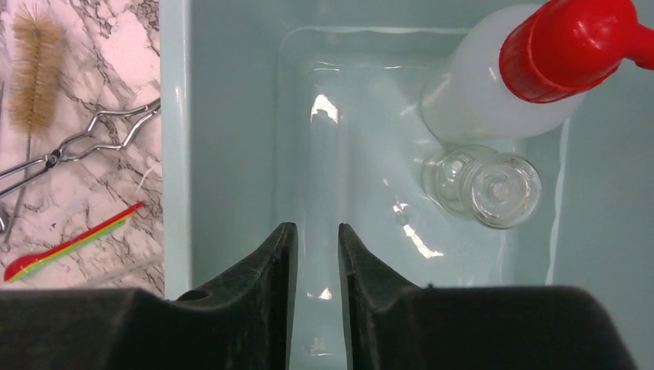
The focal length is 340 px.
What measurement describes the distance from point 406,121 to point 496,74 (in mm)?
112

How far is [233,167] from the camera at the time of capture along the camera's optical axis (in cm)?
15.6

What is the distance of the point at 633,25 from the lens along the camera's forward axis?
3.80 inches

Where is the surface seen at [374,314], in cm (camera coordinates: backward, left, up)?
(-4.5, -0.6, -1.7)

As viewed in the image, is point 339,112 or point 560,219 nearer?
point 560,219

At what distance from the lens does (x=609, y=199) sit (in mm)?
161

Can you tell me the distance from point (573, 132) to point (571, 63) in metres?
0.10

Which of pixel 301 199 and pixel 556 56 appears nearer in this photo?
pixel 556 56

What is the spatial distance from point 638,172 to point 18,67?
0.42 m

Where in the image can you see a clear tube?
[501, 191]

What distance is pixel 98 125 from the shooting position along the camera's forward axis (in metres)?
0.27

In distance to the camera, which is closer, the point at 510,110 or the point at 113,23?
the point at 510,110

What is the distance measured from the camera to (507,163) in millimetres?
162

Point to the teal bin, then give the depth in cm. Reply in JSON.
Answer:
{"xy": [173, 116], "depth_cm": 11.6}

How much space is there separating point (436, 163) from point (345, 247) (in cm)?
16.3

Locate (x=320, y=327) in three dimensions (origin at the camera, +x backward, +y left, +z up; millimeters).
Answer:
(-270, 7, -114)

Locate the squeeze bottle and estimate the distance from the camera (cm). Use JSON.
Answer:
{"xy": [478, 101], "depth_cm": 14.2}

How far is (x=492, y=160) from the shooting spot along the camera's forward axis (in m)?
0.17

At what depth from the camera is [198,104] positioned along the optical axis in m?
0.12

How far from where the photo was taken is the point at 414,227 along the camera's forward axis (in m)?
0.26
